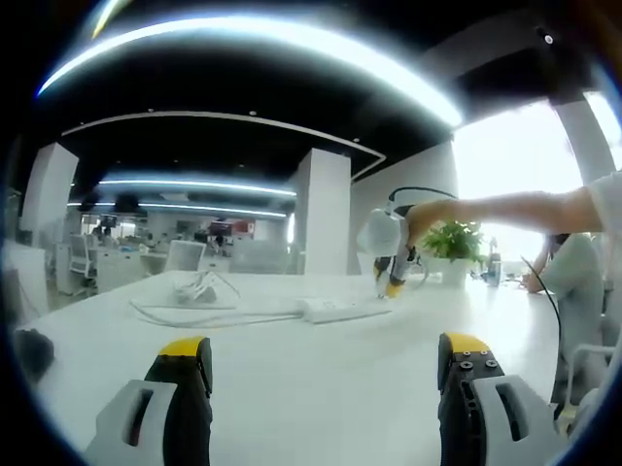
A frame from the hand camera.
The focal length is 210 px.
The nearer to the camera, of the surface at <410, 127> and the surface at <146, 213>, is the surface at <410, 127>.
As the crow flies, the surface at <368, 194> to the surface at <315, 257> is one hundred forty-eight centimetres.
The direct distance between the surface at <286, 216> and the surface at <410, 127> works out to three hundred fifty centimetres.
